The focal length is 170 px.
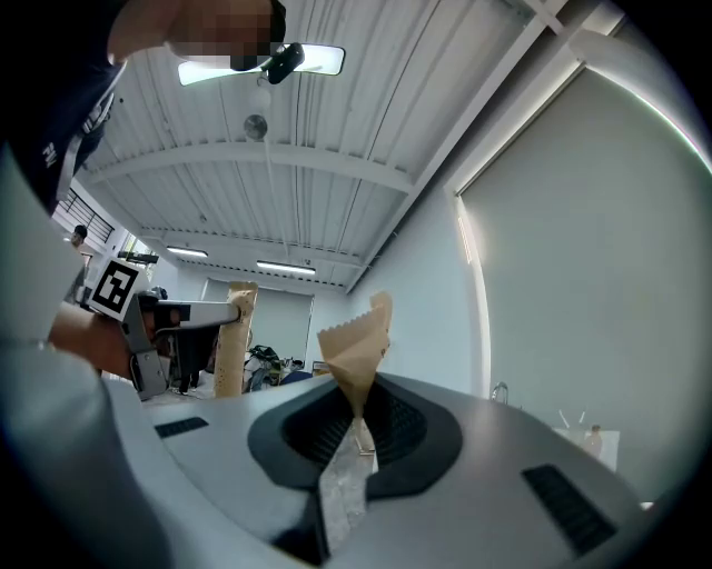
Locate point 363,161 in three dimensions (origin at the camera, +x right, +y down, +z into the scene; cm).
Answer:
(4.7, -133.2, 154.8)

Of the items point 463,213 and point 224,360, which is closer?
point 224,360

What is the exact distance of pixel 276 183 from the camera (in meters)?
1.85

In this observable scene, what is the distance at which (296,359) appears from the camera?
4279 millimetres

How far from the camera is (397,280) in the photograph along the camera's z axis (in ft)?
7.08

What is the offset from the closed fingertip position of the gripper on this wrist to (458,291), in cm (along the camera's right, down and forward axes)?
(74.9, -1.5, 103.2)

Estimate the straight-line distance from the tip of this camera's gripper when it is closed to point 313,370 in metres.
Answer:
4.82

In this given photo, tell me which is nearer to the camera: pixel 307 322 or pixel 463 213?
pixel 463 213

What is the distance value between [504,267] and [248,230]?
3708mm

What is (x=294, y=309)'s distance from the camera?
4573 mm

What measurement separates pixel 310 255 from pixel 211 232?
2.23 m

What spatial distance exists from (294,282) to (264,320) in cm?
137.9

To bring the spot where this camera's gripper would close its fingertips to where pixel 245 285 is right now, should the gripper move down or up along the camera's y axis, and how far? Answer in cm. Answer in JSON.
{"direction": "up", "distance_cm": 5.5}

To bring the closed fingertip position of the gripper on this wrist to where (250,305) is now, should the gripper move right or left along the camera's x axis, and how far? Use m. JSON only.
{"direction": "left", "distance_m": 0.137}

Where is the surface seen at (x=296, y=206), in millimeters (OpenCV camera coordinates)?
(-901, -1166, 2214)

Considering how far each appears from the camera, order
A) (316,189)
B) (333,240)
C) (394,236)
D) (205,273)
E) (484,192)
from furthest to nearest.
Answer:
(205,273) → (333,240) → (394,236) → (316,189) → (484,192)

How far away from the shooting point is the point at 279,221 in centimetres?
237.8

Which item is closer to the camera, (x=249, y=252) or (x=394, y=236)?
(x=394, y=236)

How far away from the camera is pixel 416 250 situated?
1.81 m

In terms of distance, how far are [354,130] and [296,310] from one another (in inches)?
170.48

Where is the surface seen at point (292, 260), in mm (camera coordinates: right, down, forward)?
(-1535, -598, 3688)

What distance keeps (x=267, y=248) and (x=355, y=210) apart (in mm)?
1955

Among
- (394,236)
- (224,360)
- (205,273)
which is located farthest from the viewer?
(205,273)

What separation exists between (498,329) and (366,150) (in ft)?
6.46

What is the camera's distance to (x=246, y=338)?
0.19 metres

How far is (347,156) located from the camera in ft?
4.96

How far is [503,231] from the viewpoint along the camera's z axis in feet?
3.17
